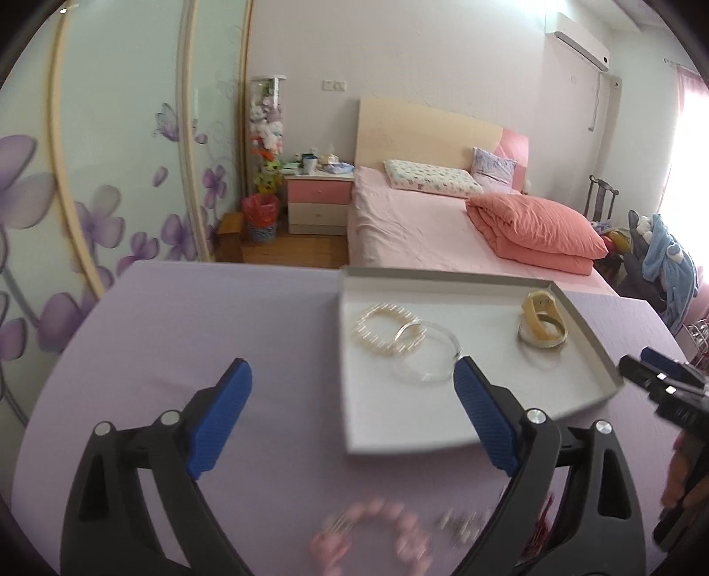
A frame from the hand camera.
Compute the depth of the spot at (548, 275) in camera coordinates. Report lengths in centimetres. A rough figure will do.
103 centimetres
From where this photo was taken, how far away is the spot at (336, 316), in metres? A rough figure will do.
0.29 metres
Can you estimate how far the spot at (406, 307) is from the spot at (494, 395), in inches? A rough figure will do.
9 inches
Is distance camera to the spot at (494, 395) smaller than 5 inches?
yes
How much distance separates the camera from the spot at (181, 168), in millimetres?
1079 millimetres
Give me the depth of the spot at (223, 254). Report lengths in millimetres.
1573 millimetres
